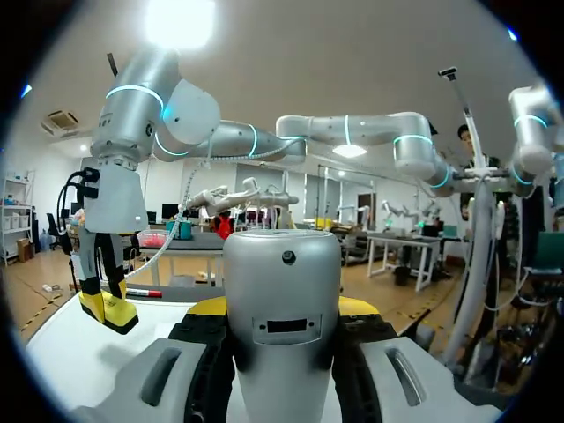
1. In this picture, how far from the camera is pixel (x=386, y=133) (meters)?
Estimated at 0.43m.
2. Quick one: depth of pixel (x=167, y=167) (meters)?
That's 3.75m.
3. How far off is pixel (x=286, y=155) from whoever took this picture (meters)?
Estimated at 0.54m.
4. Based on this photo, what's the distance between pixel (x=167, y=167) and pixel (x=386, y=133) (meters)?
Roughly 4.68m.
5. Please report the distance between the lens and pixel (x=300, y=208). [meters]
Around 4.94m.
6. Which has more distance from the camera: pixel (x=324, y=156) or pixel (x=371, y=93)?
The farther one is pixel (x=324, y=156).
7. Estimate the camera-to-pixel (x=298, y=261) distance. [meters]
Close to 0.07m.
